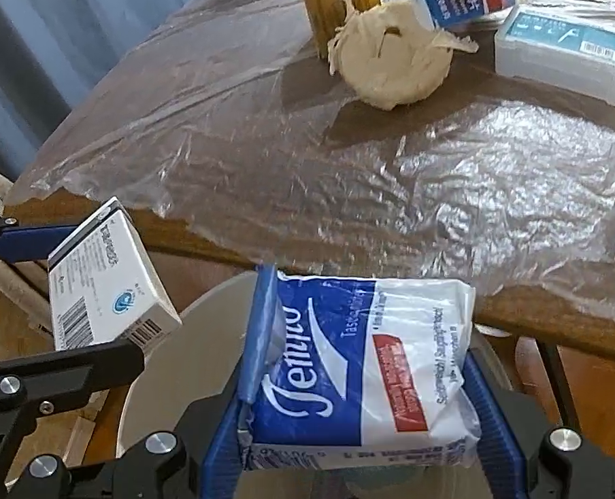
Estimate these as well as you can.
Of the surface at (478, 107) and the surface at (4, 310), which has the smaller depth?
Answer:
The surface at (478, 107)
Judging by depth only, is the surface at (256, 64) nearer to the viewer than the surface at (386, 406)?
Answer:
No
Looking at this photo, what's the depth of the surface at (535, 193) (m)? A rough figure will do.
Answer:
0.16 m
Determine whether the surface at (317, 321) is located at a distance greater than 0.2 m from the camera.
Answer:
No
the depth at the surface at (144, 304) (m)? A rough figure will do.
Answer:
0.14 m
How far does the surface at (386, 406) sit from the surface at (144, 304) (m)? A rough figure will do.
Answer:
0.09 m
